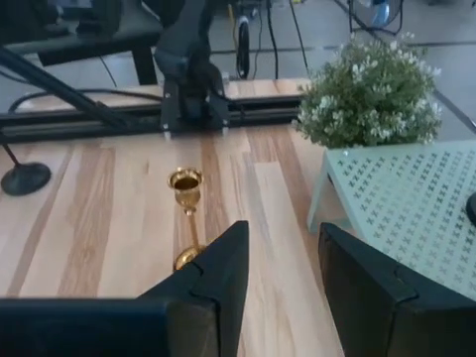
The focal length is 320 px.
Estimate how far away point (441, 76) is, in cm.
258.7
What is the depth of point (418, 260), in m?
0.266
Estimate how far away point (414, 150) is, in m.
0.368
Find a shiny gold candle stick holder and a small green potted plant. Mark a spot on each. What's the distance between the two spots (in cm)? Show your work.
Shiny gold candle stick holder: at (186, 178), depth ≈ 30.1 cm
Small green potted plant: at (369, 107), depth ≈ 38.0 cm
Offset across the image ≈ 21.6 cm
Depth offset = 38.0 − 30.1 = 7.9 cm
Distance = √(offset across the image² + depth offset²) = √(21.6² + 7.9²) = 23.0 cm
